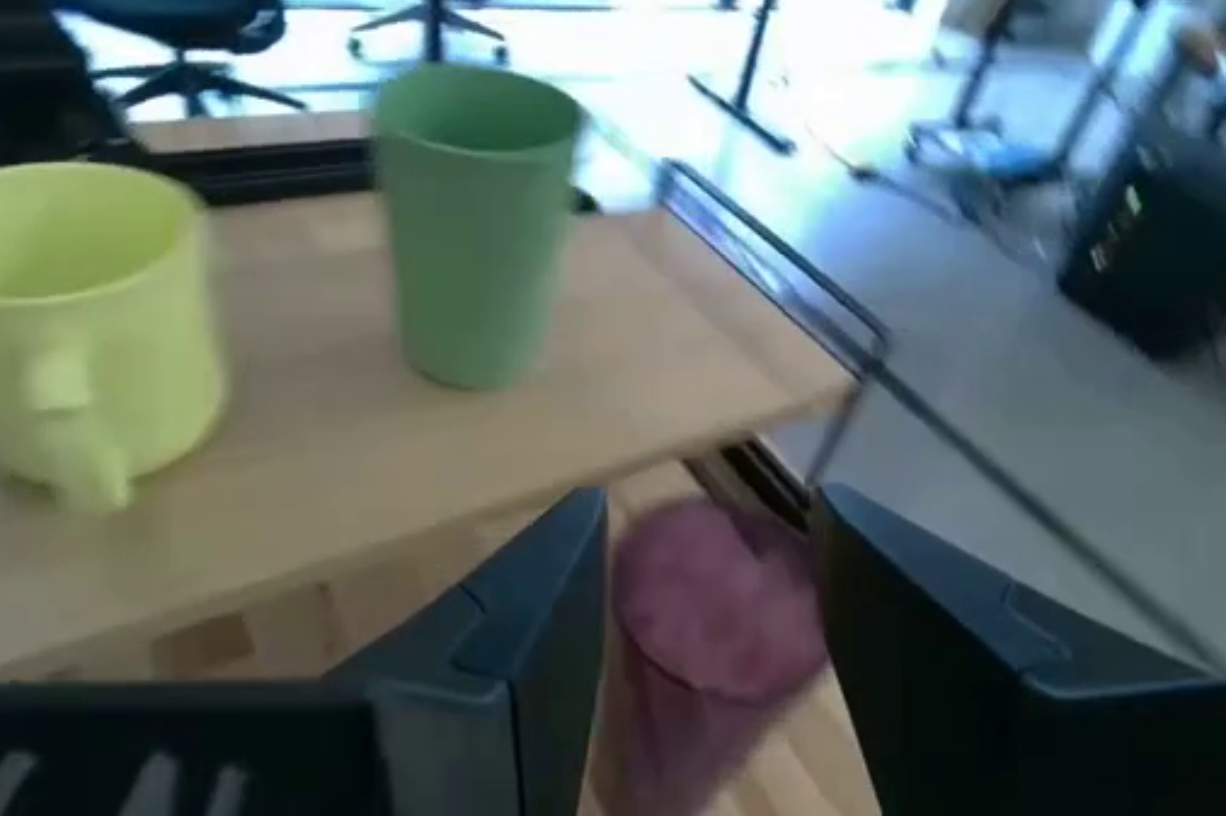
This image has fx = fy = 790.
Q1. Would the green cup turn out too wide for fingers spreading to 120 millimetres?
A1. Nope.

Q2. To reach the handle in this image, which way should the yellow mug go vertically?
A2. Down.

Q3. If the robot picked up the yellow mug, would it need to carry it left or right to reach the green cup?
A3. Right.

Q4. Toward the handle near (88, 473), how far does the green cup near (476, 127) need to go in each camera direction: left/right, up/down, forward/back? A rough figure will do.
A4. 95 millimetres left, 138 millimetres down, 103 millimetres back.

